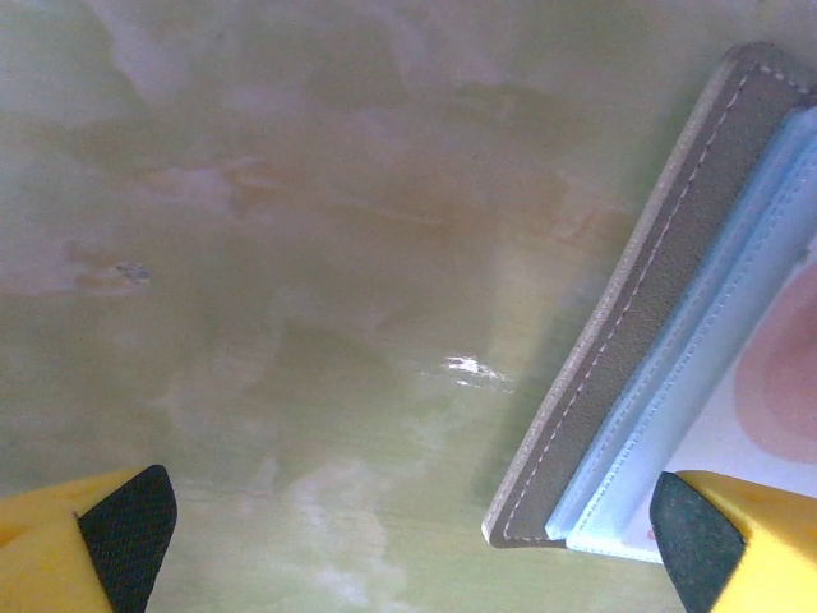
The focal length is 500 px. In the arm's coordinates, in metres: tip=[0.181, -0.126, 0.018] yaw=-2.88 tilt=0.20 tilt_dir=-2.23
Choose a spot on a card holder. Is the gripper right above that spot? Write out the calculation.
Card holder: at (758, 83)
Where the gripper would land: (408, 435)
Offset right in the picture: about 0.056 m
Offset up in the picture: about 0.067 m
Picture right, in the arm's axes = (cos(yaw), sin(yaw)) = (cos(-2.88), sin(-2.88)) = (-0.966, -0.259)
Picture up, in the arm's axes = (-sin(yaw), cos(yaw)) = (0.259, -0.966)
Move = offset right * picture right + offset up * picture up = 0.056 * (-0.966, -0.259) + 0.067 * (0.259, -0.966) = (-0.037, -0.079) m
New position = tip + move = (0.181, -0.126) + (-0.037, -0.079) = (0.144, -0.205) m
Length of the move = sqrt((-0.037)^2 + (-0.079)^2) = 0.087 m
Lined up (within 0.02 m)? 0.087 >= 0.02, so no
